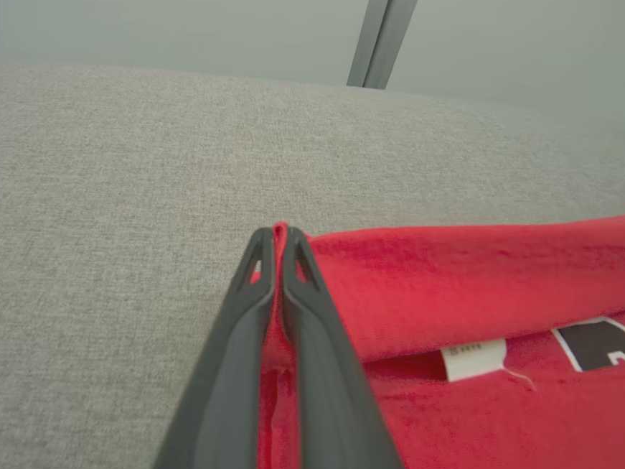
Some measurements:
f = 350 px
the surface at column 248, row 322 vs the surface at column 91, row 243 closest: The surface at column 248, row 322.
the surface at column 156, row 52 vs the surface at column 435, row 152 closest: The surface at column 435, row 152.
the surface at column 621, row 28 vs the surface at column 25, row 207 closest: The surface at column 25, row 207.
the surface at column 215, row 206 camera depth: 0.180m.
